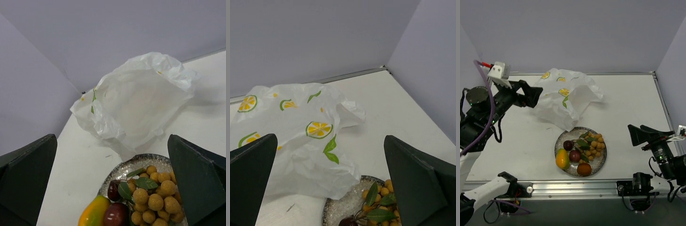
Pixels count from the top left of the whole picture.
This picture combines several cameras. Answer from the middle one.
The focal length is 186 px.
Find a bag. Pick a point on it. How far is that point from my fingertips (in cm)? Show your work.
Where the fingertips would meet: at (330, 138), depth: about 14.9 cm
Bag: at (301, 138), depth: about 41.1 cm
Ahead = object depth - fingertip depth = 41.1 - 14.9 = 26.2 cm
Right of the fingertips: about -7.3 cm
Down from the fingertips: about 3.0 cm
Distance = sqrt(ahead^2 + right^2 + down^2) = sqrt(26.2^2 + (-7.3)^2 + 3.0^2) = 27.4 cm
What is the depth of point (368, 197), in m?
0.502
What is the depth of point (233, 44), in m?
0.523
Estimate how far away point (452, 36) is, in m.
0.695
